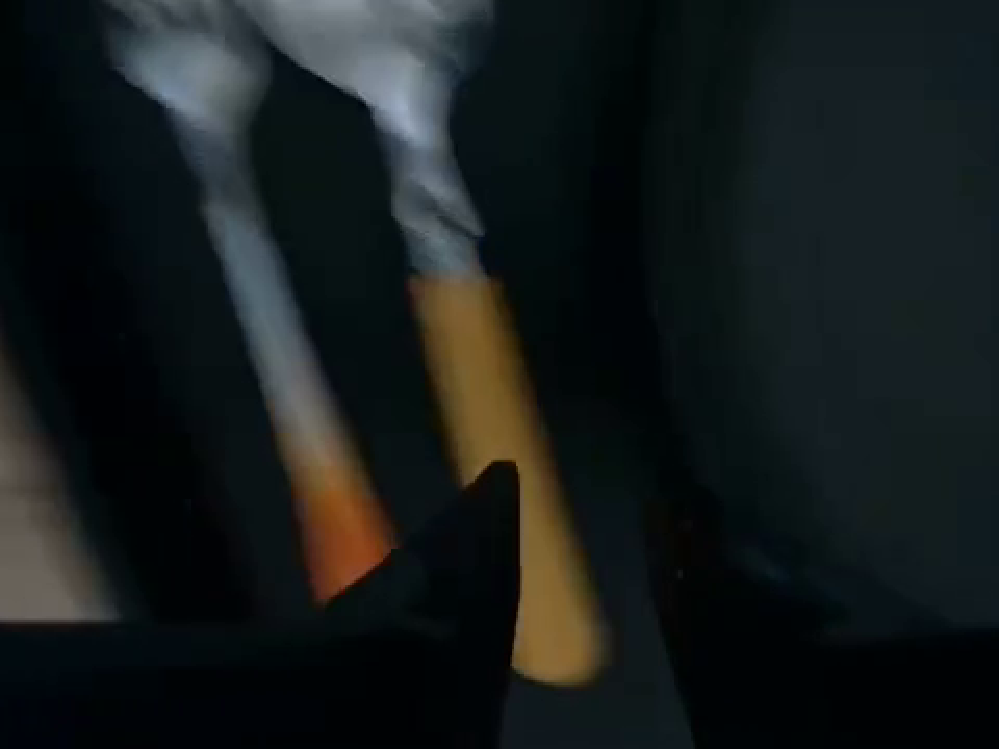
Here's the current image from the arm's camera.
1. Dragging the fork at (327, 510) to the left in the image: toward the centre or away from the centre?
Away from the centre.
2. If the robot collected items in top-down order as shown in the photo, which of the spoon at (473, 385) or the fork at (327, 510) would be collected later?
The fork.
